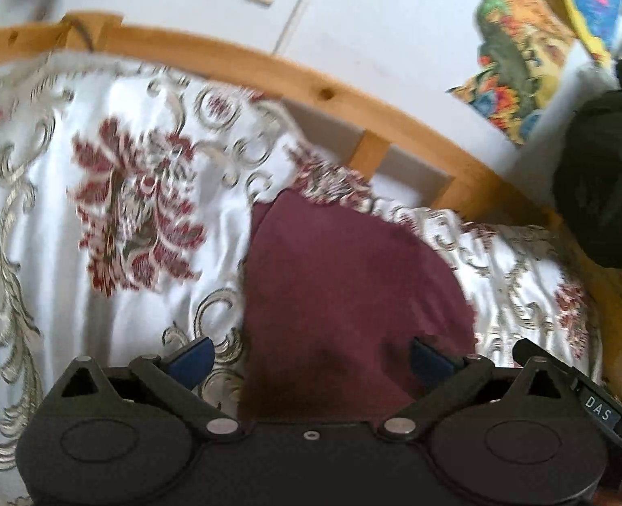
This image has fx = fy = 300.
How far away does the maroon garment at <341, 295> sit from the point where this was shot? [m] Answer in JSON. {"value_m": 0.29}
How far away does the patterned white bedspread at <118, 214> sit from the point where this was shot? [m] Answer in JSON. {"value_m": 0.21}
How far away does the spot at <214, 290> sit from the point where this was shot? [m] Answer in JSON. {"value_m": 0.26}
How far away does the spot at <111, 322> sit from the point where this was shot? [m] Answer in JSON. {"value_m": 0.18}
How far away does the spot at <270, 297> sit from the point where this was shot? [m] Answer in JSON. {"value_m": 0.25}
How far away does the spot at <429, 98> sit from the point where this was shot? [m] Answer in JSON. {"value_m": 0.48}
